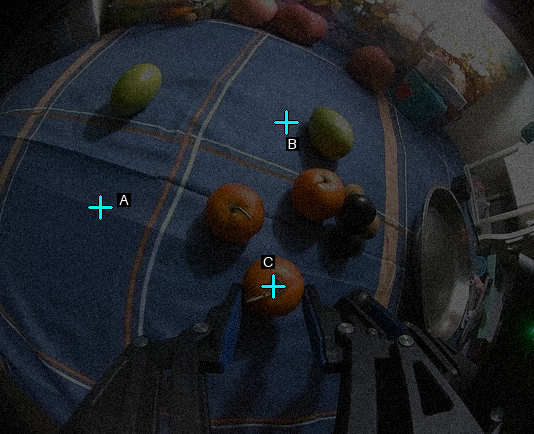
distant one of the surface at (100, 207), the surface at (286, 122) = the surface at (286, 122)
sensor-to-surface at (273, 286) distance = 11 cm
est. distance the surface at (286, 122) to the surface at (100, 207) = 17 cm
